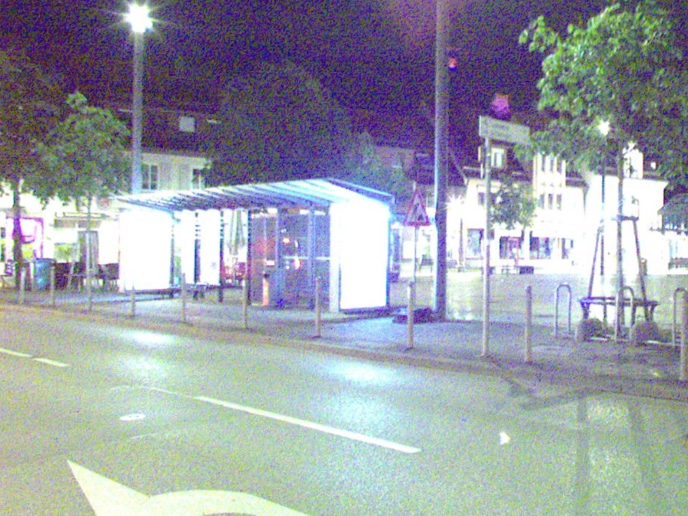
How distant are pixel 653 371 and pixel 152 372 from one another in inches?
228

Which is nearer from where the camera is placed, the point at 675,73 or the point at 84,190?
the point at 675,73

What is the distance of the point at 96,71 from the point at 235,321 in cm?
3294

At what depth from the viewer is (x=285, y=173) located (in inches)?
1301

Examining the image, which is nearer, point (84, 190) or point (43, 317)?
point (43, 317)

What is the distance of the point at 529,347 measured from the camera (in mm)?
10426

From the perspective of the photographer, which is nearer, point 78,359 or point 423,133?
point 78,359

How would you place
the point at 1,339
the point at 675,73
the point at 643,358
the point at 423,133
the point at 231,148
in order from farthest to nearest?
the point at 423,133 > the point at 231,148 > the point at 1,339 > the point at 675,73 > the point at 643,358

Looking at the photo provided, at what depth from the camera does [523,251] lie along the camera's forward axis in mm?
59844

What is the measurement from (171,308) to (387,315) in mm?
5948

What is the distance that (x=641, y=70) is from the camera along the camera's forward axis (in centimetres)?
1176

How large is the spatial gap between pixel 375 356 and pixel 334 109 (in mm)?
26377

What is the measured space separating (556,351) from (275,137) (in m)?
24.1

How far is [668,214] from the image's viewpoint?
44840 millimetres

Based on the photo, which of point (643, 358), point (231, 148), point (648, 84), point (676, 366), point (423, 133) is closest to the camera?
point (676, 366)

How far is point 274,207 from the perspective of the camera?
59.1 ft

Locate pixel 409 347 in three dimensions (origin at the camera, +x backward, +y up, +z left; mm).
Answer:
(-10558, -1199, -919)

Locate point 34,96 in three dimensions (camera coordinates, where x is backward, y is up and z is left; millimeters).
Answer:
(-29298, 5655, 10955)

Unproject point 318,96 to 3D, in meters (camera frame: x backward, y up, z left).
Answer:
(-32.94, 6.67, 0.97)

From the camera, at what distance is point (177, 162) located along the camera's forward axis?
1678 inches

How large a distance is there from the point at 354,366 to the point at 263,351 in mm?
2027

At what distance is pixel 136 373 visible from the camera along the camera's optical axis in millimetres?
9382

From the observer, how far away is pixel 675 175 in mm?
12400
